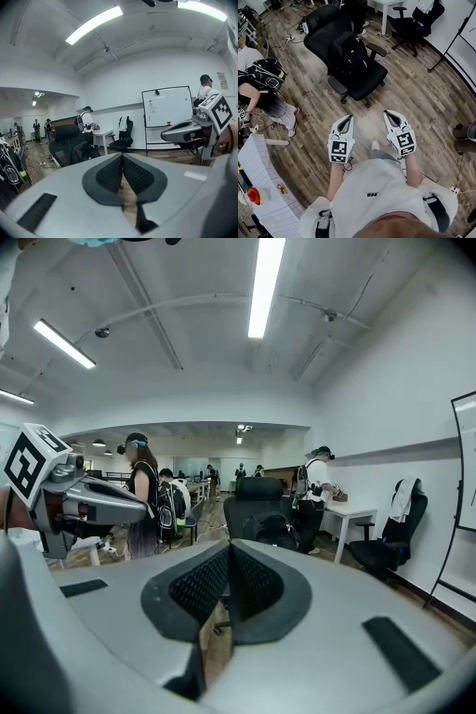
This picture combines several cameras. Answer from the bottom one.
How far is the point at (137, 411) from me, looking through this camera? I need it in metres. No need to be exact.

2.43 metres

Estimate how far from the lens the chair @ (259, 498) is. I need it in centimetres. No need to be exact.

105 centimetres

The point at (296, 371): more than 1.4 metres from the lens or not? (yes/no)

Yes

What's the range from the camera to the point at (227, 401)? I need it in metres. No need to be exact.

2.52 metres

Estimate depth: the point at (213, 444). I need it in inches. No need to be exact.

203 inches

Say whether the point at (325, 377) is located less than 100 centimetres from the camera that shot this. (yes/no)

No

